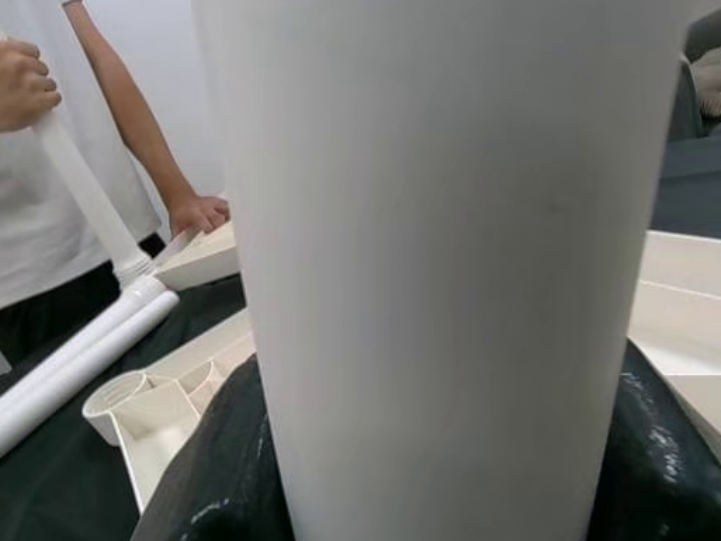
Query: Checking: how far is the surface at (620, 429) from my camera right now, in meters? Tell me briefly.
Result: About 0.061 m from the camera.
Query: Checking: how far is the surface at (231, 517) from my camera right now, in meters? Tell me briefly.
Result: About 0.056 m from the camera.
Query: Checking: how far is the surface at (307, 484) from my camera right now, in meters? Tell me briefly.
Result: About 0.060 m from the camera.
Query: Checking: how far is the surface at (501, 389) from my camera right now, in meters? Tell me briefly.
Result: About 0.053 m from the camera.
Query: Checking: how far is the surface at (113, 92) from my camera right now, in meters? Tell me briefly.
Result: About 0.921 m from the camera.
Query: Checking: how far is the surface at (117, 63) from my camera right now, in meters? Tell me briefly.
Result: About 0.931 m from the camera.
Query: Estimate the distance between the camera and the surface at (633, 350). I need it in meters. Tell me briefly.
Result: Looks like 0.071 m.
